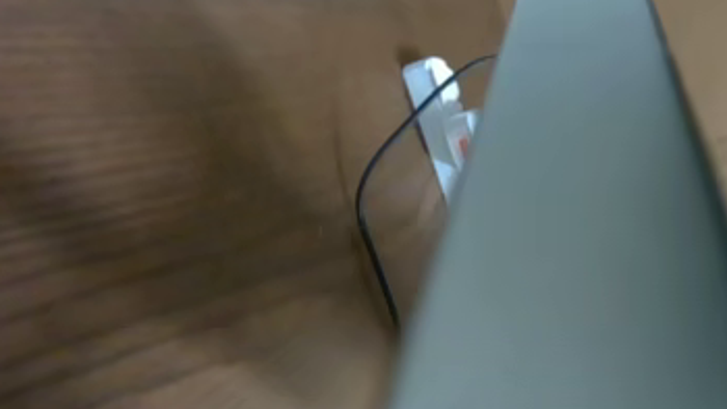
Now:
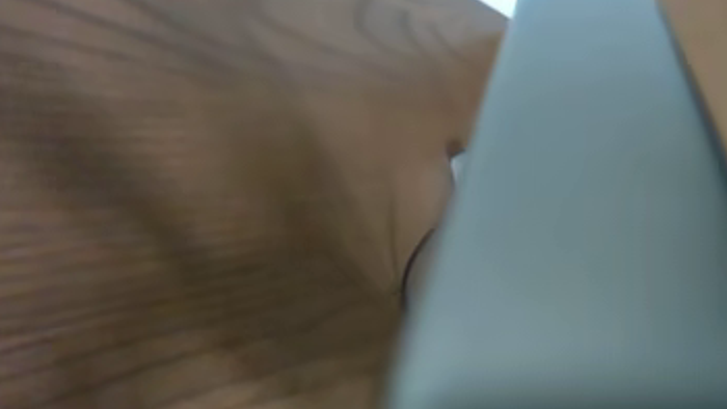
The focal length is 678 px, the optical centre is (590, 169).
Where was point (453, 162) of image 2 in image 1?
[404, 72]
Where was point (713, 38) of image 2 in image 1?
out of view
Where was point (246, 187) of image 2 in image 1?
[161, 103]
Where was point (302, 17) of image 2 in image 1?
out of view
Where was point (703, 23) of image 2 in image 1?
out of view
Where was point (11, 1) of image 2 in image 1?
out of view
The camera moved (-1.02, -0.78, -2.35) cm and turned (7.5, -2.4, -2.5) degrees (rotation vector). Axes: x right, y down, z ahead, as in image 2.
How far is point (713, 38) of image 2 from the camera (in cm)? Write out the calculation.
Same point in image 1: out of view, so can't triangulate
Estimated depth ~ 101.5 cm
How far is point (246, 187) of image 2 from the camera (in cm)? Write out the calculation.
Same point in image 1: (161, 103)
Lens distortion: small
Without the rotation = (161, 103) rotated by (-7.5, 2.4, 2.5) degrees = (203, 175)
Shift in x = 203 - 246 = -43 px
Pixels from centre = 203 - 590 = -387 px
Depth = (focal length * move right - pixels from centre * move ahead) / shift = (678 * (-1.02) - (-387) * (-2.35)) / (-43) = (-691.56 - 909.45) / (-43) = -1601.01 / (-43) = 37.2 cm
